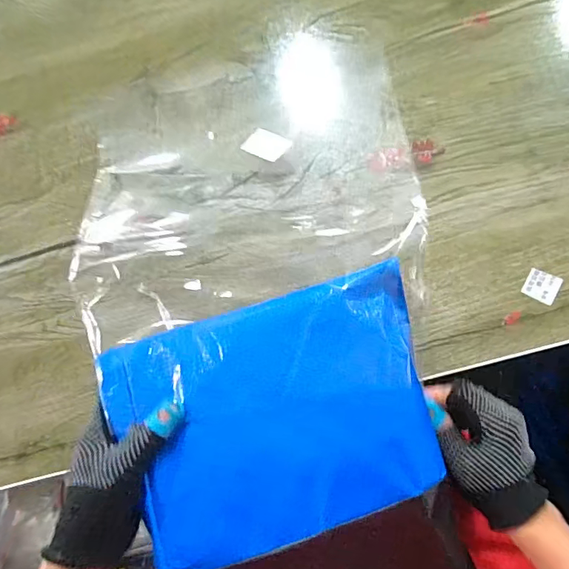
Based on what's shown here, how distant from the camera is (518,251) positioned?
16.41 inches

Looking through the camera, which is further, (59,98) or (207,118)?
(59,98)

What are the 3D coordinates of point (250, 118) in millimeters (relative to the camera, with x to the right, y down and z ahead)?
(-28, -161, 509)

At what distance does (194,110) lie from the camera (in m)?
0.525

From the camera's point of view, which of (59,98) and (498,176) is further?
(59,98)

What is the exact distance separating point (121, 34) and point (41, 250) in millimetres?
252

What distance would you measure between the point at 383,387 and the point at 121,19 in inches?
19.59

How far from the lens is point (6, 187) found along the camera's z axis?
0.532 meters

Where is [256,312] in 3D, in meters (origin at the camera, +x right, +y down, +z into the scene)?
(-0.019, 0.025, 0.368)

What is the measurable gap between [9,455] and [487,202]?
510 mm

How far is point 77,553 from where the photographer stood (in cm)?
31.7

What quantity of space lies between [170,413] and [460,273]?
280 millimetres

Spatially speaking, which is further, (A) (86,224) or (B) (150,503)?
(A) (86,224)

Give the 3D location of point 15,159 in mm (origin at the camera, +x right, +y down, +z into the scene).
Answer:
(-265, -118, 540)

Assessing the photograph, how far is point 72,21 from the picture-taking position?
0.593 metres

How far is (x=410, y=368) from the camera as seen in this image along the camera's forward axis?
33.7 centimetres

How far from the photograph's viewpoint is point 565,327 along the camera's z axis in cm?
38.9

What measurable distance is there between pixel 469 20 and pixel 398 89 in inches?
4.03

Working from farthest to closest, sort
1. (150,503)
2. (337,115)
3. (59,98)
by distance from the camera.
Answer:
(59,98) → (337,115) → (150,503)

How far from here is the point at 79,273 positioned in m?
0.420

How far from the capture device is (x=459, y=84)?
0.477 meters

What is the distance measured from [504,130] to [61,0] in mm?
502

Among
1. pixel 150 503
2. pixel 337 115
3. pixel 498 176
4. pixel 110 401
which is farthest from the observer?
pixel 337 115
